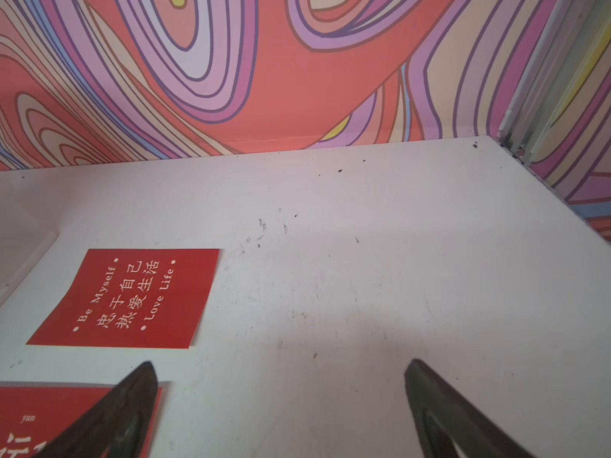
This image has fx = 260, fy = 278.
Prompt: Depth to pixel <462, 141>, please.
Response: 38.1 centimeters

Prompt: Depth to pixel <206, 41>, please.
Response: 34.2 centimeters

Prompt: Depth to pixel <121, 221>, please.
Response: 29.9 centimeters

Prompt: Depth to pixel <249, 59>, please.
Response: 35.5 centimeters

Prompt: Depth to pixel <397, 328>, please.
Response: 19.7 centimeters

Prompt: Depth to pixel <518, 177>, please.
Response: 31.6 centimeters

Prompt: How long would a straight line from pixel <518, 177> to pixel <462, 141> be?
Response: 9.1 centimeters

